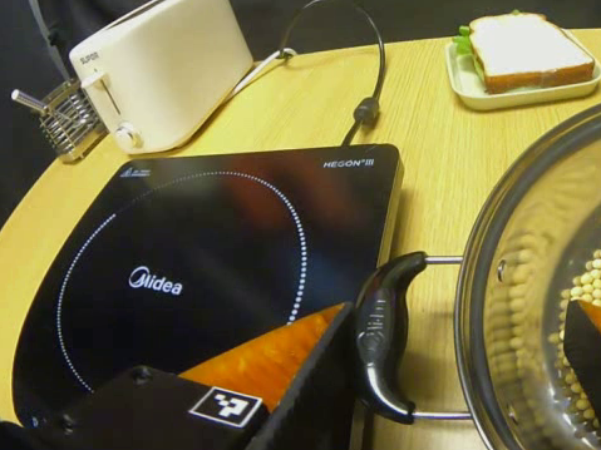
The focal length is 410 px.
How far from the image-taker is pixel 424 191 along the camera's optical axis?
0.862 ft

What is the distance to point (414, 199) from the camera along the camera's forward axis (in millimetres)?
261

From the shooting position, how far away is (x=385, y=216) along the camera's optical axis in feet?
0.662

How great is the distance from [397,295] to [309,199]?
0.099m

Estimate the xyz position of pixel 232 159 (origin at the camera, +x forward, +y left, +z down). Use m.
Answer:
(0.285, 0.050, -0.049)

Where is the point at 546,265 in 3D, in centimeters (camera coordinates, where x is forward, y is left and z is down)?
(16.0, -11.0, 2.6)

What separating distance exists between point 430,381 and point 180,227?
17.5 centimetres

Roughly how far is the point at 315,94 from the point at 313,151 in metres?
0.195

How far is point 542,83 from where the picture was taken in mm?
264

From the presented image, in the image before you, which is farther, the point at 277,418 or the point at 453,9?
the point at 453,9

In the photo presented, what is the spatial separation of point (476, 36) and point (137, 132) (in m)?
0.379

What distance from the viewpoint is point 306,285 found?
0.190 meters

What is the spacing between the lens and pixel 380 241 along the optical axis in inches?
7.59

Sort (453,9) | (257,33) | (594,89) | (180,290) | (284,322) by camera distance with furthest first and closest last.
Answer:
(257,33), (453,9), (594,89), (180,290), (284,322)

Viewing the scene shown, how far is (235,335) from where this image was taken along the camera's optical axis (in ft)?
0.605

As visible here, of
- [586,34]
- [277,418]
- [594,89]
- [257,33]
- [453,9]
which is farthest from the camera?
[257,33]

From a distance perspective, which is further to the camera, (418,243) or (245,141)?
(245,141)

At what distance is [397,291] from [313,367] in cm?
5.0

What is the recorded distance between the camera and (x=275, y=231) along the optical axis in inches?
8.70

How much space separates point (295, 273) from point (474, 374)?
0.344 feet

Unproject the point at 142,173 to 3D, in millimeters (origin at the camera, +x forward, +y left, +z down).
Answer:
(322, 138, -39)

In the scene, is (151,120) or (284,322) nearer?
(284,322)

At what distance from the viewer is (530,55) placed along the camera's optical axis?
272mm
